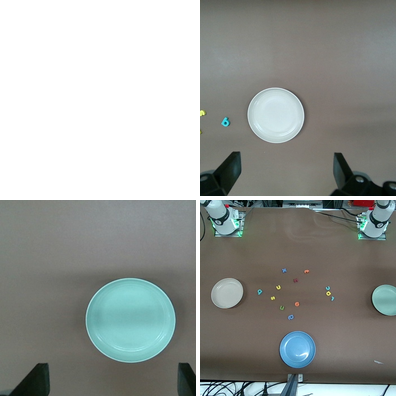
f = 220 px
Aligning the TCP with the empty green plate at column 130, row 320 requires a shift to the right.
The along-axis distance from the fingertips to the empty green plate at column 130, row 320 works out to 33.4cm.
